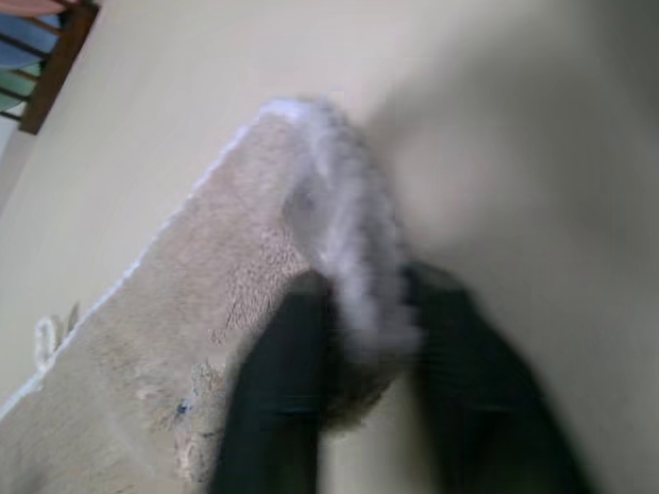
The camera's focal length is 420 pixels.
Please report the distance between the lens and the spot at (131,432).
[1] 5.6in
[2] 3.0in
1
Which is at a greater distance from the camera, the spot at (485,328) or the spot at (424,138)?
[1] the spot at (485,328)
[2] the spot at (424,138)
2
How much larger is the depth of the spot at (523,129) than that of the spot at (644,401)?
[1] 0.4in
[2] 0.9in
2
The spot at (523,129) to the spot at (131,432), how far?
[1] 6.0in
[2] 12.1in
1
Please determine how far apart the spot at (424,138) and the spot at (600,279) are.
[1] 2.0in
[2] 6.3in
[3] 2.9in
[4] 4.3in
1
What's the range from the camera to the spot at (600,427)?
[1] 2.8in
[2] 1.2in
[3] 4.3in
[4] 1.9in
1
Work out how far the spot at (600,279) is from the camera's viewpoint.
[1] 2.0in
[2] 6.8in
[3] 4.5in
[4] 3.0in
4
